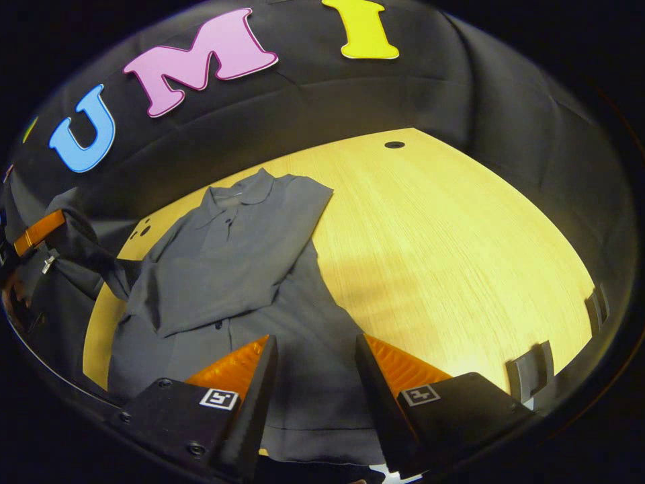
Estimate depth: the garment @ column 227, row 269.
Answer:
0.281 m
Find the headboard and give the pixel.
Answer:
headboard not visible
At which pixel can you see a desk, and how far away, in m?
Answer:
column 449, row 235, 0.255 m
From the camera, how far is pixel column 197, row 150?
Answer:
0.490 m
